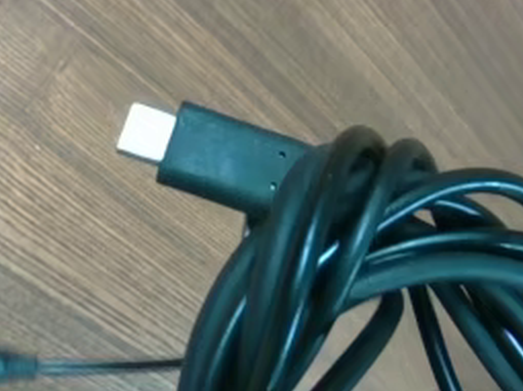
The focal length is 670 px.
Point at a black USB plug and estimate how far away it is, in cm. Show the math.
Pixel: (226, 160)
Edges: (194, 193), (224, 115)
Size in the image = √((224 - 194)² + (193 - 115)²) = 84 px
True size ≈ 1.2 cm
Distance from the camera = focal length × true size / size in the image = 670 × 1.2 / 84 = 9.6 cm
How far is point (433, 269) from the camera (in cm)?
9.1
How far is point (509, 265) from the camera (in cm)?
9.3
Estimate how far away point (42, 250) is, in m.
0.284
